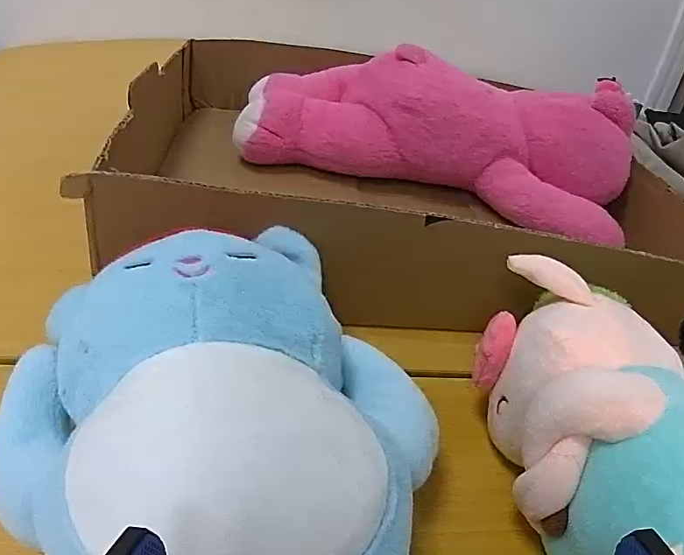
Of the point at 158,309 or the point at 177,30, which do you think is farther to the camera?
the point at 177,30

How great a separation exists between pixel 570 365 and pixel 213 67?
47.1 centimetres

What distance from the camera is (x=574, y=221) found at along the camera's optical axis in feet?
1.382

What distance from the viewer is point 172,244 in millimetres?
206

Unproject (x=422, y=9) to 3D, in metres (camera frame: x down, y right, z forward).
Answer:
(-0.505, 0.136, 0.904)

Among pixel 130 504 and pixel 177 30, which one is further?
pixel 177 30

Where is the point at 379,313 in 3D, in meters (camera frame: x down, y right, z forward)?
(0.021, 0.022, 0.312)

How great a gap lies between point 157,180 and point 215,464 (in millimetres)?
154

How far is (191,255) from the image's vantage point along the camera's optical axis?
198mm

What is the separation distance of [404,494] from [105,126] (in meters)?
0.504

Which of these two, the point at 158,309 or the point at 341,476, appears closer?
the point at 341,476

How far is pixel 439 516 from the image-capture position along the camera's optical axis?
0.751ft

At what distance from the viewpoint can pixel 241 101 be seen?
55.3 centimetres

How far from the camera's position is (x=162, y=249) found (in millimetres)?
203

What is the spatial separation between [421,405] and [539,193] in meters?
0.275

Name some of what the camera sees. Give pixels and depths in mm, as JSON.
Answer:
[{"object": "pink-and-teal pig", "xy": [625, 435], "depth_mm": 174}, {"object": "cardboard box", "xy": [398, 260], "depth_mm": 286}, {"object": "blue bear", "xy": [222, 461], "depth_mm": 140}, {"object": "pink bear", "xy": [443, 139], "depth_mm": 425}]

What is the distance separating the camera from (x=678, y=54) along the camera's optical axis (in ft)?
3.135

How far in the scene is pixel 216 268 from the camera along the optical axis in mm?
194
